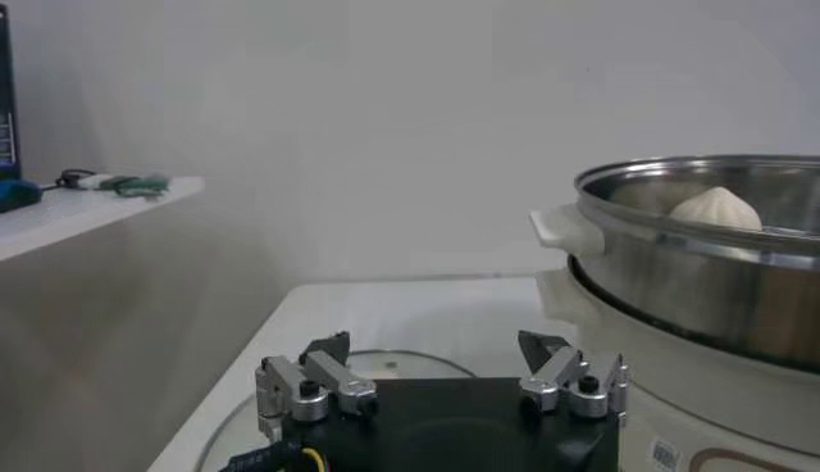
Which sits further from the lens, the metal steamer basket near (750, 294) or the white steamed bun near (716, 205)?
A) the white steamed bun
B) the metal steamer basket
A) the white steamed bun
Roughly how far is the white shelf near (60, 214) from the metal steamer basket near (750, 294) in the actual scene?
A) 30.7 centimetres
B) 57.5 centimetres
B) 57.5 centimetres
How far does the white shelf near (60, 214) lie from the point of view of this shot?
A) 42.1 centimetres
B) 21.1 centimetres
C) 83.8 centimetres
A) 42.1 centimetres
